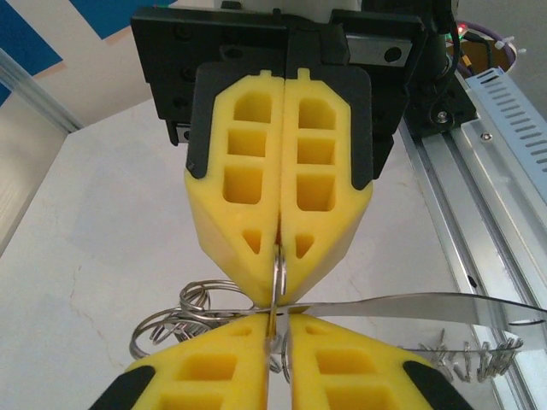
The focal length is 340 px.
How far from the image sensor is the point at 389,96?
0.133 metres

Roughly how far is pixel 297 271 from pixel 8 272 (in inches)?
26.21

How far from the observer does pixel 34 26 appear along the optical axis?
2.221ft

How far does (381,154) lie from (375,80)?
32 mm

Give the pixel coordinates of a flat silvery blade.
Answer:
(410, 306)

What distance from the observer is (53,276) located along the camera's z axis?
506mm

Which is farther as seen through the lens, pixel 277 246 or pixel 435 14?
pixel 435 14

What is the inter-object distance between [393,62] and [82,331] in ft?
1.505

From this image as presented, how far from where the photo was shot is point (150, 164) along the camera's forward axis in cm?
57.5

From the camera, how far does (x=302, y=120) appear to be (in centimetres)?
10.0

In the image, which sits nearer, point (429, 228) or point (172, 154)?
point (429, 228)

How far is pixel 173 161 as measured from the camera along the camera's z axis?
554mm

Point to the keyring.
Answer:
[278,277]

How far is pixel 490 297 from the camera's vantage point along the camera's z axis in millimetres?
260

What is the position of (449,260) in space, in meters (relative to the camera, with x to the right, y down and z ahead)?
(0.153, 0.048, 0.291)

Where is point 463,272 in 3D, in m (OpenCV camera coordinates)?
(0.160, 0.057, 0.281)

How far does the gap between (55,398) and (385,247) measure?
0.399 m

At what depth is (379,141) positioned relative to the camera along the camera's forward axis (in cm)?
14.4

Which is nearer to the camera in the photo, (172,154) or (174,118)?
(174,118)
